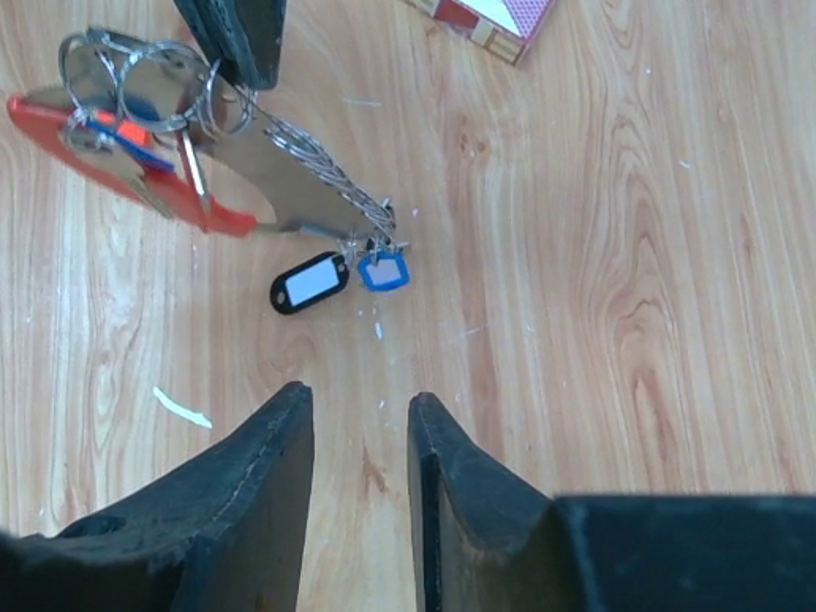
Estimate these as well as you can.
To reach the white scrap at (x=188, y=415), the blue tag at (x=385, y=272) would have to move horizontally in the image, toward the left.
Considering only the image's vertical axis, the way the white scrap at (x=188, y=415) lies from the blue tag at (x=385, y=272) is down.
